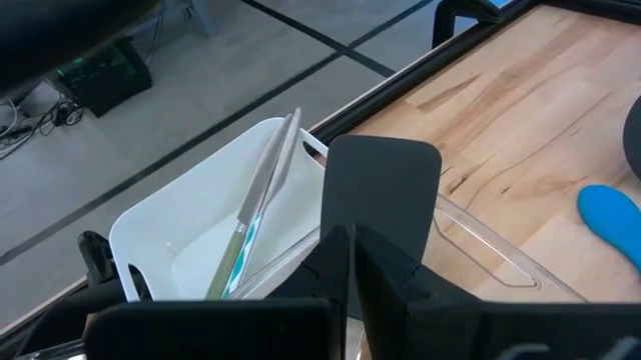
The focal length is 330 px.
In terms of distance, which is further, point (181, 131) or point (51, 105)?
point (51, 105)

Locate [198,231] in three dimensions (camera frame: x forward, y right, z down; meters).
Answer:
(0.349, -0.134, 0.052)

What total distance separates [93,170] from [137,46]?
55.11 inches

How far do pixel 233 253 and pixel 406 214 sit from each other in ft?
0.54

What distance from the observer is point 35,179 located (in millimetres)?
2088

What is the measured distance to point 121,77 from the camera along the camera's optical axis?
93.41 inches

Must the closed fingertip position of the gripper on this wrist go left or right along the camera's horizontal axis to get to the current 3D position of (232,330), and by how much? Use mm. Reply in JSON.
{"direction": "left", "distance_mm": 20}

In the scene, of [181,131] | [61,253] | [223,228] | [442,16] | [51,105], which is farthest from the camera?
[51,105]

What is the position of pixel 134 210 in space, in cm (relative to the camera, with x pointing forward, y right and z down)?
(29.3, -17.1, 2.5)

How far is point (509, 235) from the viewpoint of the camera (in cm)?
28.9

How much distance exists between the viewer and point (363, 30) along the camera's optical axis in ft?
7.56

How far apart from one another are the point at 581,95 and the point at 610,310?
445 mm

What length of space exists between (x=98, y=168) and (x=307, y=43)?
5.345 feet

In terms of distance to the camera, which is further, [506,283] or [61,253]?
[61,253]

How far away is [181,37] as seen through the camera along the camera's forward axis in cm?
291.5

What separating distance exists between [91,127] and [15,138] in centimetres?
72.2

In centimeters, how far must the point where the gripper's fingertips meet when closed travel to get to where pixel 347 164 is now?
12.0

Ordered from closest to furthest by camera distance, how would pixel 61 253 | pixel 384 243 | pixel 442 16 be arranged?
pixel 384 243, pixel 442 16, pixel 61 253

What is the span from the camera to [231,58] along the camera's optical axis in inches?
97.70

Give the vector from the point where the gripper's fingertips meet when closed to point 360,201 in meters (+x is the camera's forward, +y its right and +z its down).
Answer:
(0.111, 0.015, -0.007)

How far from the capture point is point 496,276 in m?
0.27

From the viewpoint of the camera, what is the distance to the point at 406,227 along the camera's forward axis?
20.9cm

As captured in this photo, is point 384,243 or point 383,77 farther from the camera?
point 383,77

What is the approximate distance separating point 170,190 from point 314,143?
143mm

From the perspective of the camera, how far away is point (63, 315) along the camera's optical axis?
30.3 cm

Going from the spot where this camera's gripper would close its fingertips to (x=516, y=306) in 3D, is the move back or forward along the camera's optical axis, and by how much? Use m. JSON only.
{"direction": "back", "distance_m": 0.074}

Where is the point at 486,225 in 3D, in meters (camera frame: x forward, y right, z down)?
(0.299, 0.152, 0.039)
